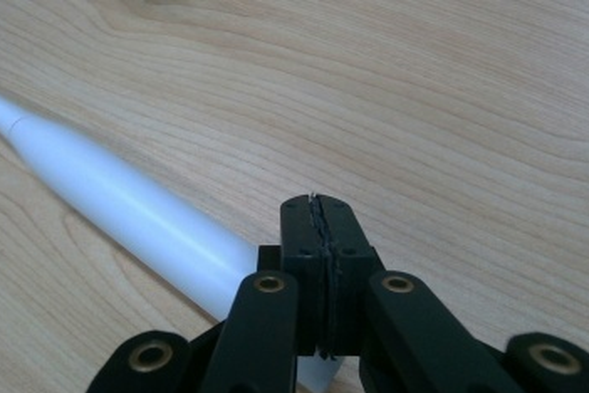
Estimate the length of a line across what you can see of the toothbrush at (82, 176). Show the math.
Real size ≈ 2.5 cm
Endpoints: (65, 199), (104, 148)
Size in the image = √((104 - 65)² + (199 - 148)²) = 64 px
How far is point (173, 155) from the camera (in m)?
0.154
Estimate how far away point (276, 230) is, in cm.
13.6
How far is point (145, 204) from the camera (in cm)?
13.2
